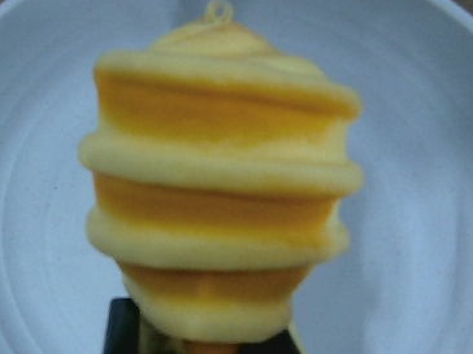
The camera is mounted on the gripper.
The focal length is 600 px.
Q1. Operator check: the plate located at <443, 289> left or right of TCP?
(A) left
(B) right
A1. (B)

